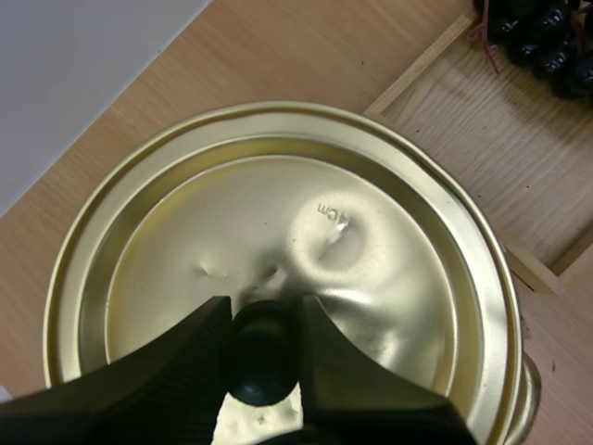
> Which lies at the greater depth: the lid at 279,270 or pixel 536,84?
pixel 536,84
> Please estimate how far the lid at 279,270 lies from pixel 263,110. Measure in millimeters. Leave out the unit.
59
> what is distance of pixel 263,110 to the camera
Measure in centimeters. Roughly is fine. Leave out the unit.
13
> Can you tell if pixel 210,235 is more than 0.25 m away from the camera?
no
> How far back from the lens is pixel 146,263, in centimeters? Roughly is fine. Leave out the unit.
14
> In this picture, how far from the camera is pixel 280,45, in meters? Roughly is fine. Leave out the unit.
0.26
